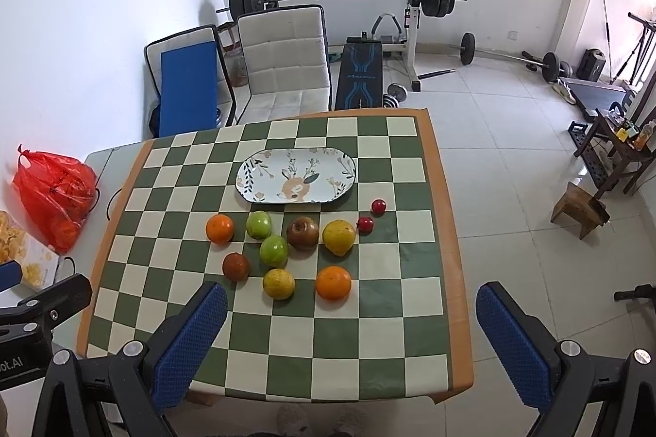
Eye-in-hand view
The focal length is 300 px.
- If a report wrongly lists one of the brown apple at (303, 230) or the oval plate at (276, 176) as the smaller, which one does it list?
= the oval plate
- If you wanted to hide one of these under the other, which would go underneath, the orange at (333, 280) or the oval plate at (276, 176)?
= the orange
